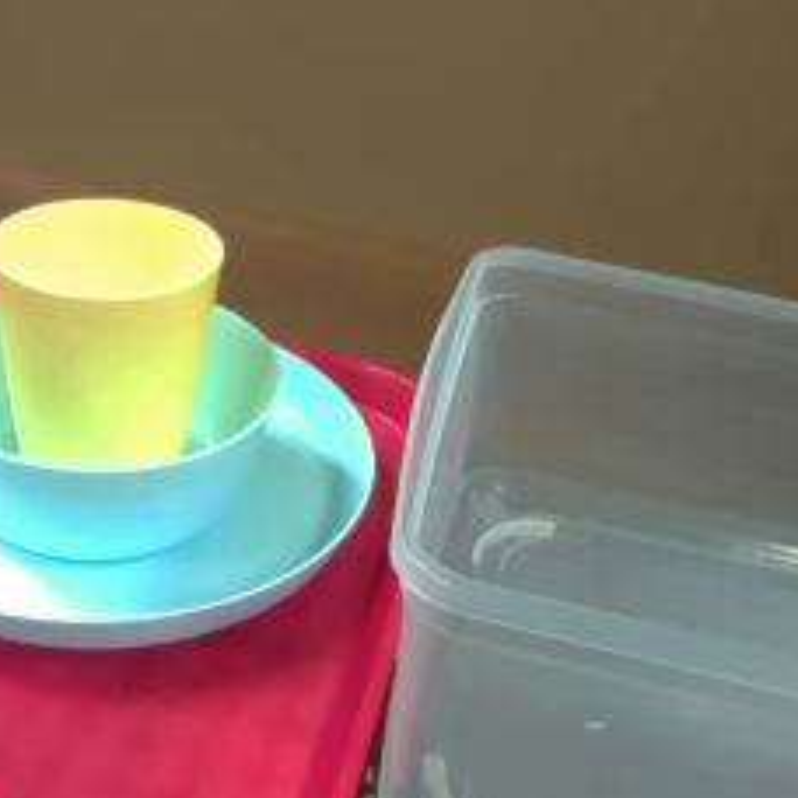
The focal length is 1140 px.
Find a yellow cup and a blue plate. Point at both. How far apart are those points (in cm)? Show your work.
Yellow cup: at (103, 260), depth ≈ 37.8 cm
Blue plate: at (162, 596), depth ≈ 34.8 cm
Offset across the image ≈ 10.7 cm
Depth offset = 37.8 - 34.8 = 3.0 cm
Straight-line distance = sqrt(offset across the image^2 + depth offset^2) = sqrt(10.7^2 + 3.0^2) = 11.1 cm
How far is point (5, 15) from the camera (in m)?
0.628
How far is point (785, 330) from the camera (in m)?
0.384
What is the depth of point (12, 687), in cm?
31.9
